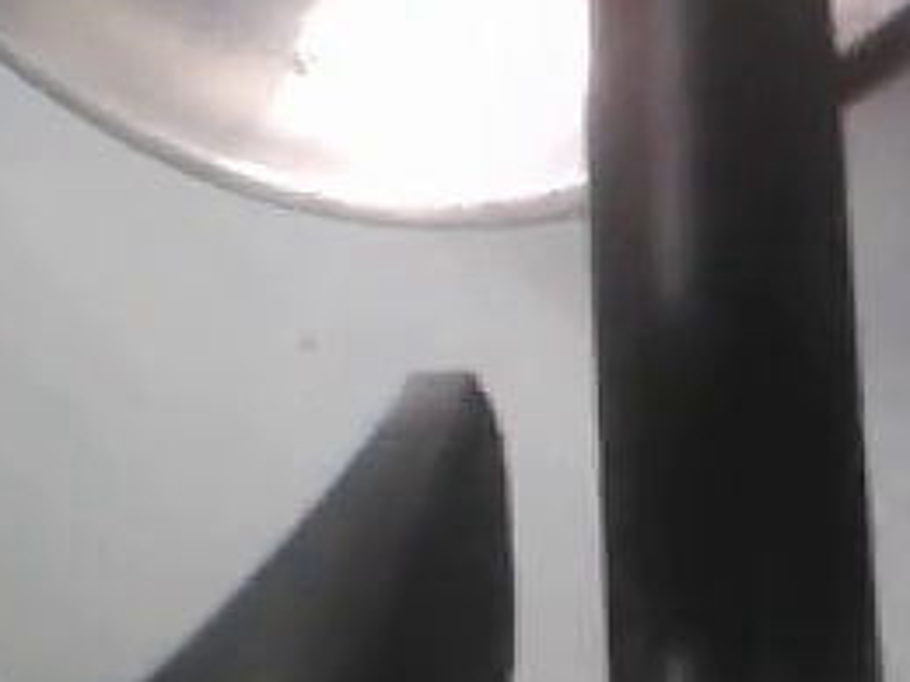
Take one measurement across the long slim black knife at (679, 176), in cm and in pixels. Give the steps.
Real size ≈ 1.7 cm
Edges: (588, 183), (843, 166)
Apparent size = √((843 − 588)² + (183 − 166)²) = 256 px
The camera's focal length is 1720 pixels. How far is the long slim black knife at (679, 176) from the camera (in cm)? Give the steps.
Depth = focal length × real size ÷ apparent size = 1720 × 1.7 ÷ 256 = 11.4 cm
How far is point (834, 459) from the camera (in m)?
0.109
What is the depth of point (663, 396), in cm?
10.9
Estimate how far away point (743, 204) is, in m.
0.107
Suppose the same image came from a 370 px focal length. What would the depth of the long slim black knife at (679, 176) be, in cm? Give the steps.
Depth = focal length × real size ÷ apparent size = 370 × 1.7 ÷ 256 = 2.5 cm
